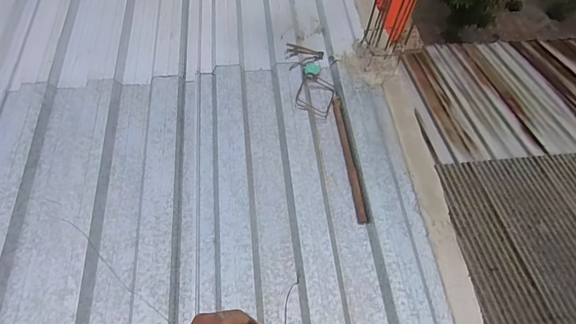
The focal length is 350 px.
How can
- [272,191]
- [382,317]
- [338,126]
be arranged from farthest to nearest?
[338,126] → [272,191] → [382,317]

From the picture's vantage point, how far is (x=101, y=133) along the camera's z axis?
1688mm

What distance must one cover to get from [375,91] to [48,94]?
1706 millimetres

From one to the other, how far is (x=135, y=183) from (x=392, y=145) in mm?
1245

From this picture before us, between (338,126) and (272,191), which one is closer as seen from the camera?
(272,191)

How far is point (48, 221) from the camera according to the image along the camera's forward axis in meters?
1.500

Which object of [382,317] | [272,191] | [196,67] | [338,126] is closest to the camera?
[382,317]

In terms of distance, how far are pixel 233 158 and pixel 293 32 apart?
3.056 ft

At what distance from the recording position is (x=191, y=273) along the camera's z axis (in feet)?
4.696

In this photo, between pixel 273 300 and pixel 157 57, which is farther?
pixel 157 57

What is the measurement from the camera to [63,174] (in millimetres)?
1600

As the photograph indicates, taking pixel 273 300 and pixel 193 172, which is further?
pixel 193 172

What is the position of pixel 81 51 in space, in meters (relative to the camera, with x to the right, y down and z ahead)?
(-1.145, -0.611, 1.954)

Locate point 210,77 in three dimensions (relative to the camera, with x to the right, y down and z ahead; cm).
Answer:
(-42.2, -46.2, 192.2)

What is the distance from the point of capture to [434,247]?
1561 millimetres

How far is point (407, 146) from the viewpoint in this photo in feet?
5.713

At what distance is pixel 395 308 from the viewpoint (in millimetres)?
1361

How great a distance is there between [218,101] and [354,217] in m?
0.883

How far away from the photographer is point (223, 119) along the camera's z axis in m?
1.746

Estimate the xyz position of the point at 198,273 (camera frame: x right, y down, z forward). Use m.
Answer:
(-0.365, 0.454, 1.436)

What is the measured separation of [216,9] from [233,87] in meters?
0.683

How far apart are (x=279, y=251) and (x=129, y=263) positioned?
0.621 metres

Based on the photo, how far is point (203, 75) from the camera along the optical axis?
6.354ft
